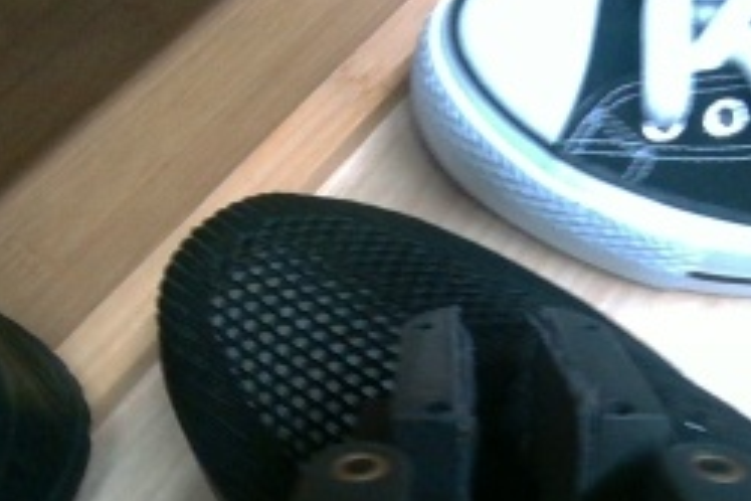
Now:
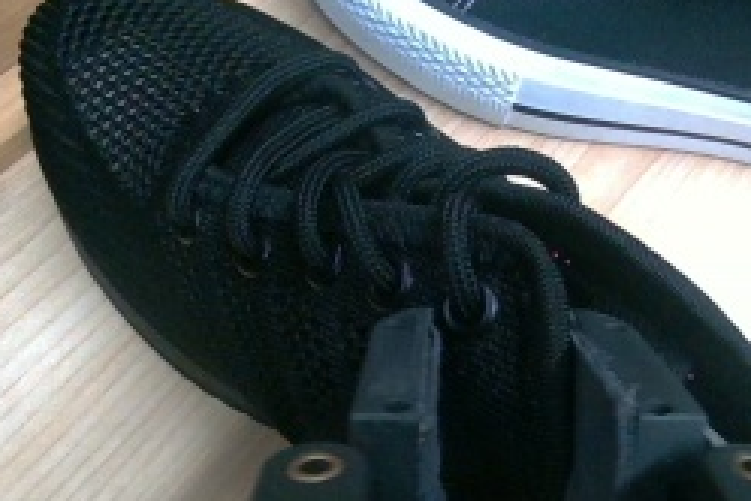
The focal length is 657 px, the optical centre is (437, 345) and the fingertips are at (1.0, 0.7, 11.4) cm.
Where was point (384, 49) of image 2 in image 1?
[534, 221]
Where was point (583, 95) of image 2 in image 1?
out of view
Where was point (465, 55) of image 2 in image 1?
[642, 231]
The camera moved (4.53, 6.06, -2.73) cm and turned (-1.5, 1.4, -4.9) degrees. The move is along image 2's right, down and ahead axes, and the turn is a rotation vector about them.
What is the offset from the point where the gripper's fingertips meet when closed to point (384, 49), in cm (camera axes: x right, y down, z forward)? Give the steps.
Same point in image 1: (534, 221)
Lens distortion: small
Corrected for the turn = (534, 221) rotated by (1.5, -1.4, 4.9) degrees = (529, 212)
Shift in y = 212 - 49 = 163 px
Pixels from centre = 212 - 345 = -133 px
Depth = (focal length · move down - pixels from centre · move ahead) / shift = (657 · 6.06 - (-133) · (-2.73)) / 163 = (3981.42 - 363.09) / 163 = 3618.33 / 163 = 22.2 cm
Right of the camera = (x - centre x) · depth / focal length = (384 - 437) · 22.2 / 657 = -1.8 cm
Down from the camera = (y - centre y) · depth / focal length = (49 - 345) · 22.2 / 657 = -10.0 cm
Offset = (right, down, depth) - fingertips = (-1.8, -10.0, 22.2) - (1.0, 0.7, 11.4) = (-2.8, -10.7, 10.8) cm
Is that point where the fingertips would close? no
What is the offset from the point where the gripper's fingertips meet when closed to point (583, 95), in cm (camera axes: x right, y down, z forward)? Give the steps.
Same point in image 1: out of view, so can't triangulate
Estimated depth ≈ 21.2 cm
Right of the camera = (x - centre x) · depth / focal length = (583 - 437) · 21.2 / 657 = 4.7 cm
Down from the camera = (y - centre y) · depth / focal length = (95 - 345) · 21.2 / 657 = -8.1 cm
Offset = (right, down, depth) - fingertips = (4.7, -8.1, 21.2) - (1.0, 0.7, 11.4) = (3.7, -8.8, 9.8) cm
Is that point where the fingertips would close? no
